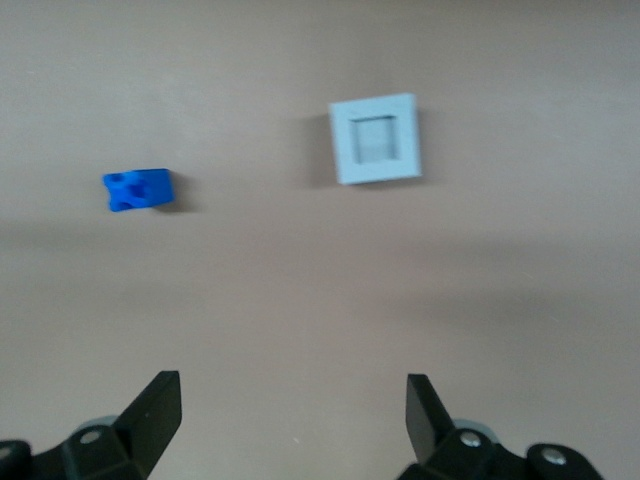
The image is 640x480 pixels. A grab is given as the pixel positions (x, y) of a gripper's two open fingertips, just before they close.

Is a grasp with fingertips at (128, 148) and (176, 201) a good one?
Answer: No

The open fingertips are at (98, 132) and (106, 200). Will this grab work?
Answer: No

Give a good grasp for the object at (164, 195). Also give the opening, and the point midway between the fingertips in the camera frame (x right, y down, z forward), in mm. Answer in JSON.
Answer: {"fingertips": [[110, 164], [159, 217]], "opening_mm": 87, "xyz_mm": [-237, -62, 481]}

